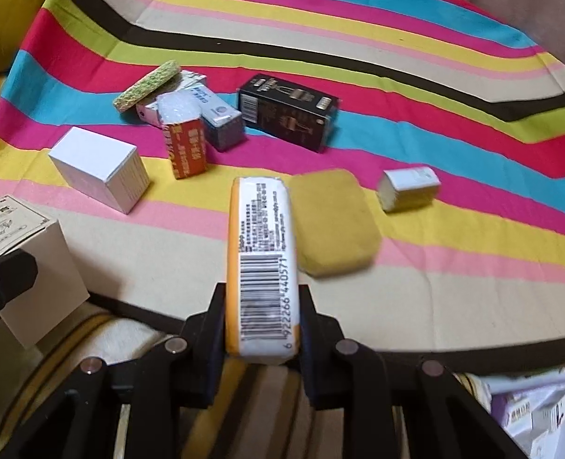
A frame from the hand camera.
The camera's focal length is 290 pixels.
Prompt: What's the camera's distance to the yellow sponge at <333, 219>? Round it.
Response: About 0.17 meters

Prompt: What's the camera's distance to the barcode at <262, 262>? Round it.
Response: About 0.10 meters

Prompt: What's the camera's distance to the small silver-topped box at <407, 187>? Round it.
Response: About 0.20 meters

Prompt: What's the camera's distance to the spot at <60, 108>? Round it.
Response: About 0.26 meters

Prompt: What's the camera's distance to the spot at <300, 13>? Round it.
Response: About 0.40 meters

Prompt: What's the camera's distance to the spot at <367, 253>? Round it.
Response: About 0.17 meters

